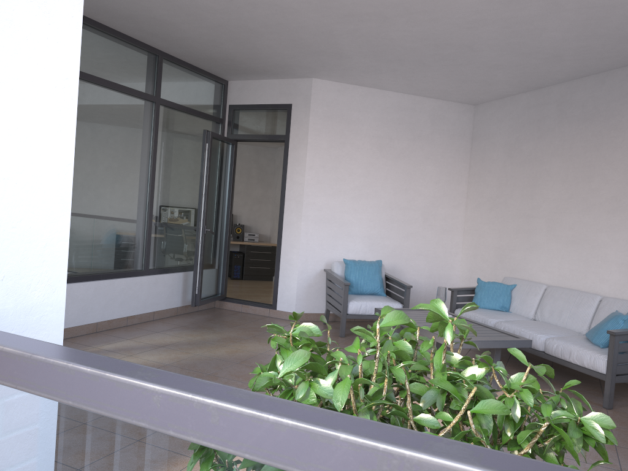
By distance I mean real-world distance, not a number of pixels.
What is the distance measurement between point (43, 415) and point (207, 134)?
572 centimetres

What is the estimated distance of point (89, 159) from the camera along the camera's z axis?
506 centimetres

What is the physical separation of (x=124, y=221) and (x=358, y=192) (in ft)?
9.09

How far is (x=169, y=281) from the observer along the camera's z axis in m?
6.16

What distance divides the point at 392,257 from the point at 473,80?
2323 mm

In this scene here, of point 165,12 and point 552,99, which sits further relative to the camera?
point 552,99

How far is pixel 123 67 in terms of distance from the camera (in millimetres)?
5341

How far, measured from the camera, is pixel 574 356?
441 centimetres

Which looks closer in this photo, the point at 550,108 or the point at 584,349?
the point at 584,349

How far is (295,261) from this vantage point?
6520mm

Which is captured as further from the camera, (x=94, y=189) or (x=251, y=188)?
(x=251, y=188)

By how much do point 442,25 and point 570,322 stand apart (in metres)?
2.95

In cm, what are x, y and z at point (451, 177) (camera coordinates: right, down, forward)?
(181, -76, 716)

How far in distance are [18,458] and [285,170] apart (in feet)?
19.6

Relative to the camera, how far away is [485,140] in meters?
6.96

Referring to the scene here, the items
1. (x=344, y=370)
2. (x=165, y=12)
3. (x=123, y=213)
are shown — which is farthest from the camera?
(x=123, y=213)

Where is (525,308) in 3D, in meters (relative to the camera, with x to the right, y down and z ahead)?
(2.21, 0.76, 5.69)

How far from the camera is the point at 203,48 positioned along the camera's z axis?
557 centimetres

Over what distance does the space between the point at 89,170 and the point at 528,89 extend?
477cm

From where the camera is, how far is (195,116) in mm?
6411

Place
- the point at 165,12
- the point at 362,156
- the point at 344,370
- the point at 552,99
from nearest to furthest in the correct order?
1. the point at 344,370
2. the point at 165,12
3. the point at 552,99
4. the point at 362,156

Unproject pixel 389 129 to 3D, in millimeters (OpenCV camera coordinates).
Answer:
(939, -1323, 6801)

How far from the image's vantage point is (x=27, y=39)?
3.37 ft
